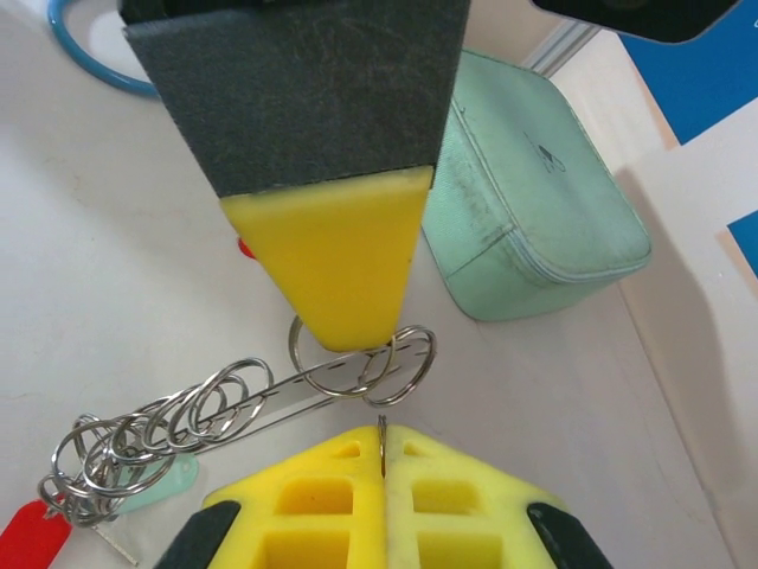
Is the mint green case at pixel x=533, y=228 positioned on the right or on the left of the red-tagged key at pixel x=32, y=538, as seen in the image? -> Right.
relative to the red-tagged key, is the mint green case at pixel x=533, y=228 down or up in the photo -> Up.
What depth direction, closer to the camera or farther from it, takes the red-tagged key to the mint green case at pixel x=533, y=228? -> Farther.
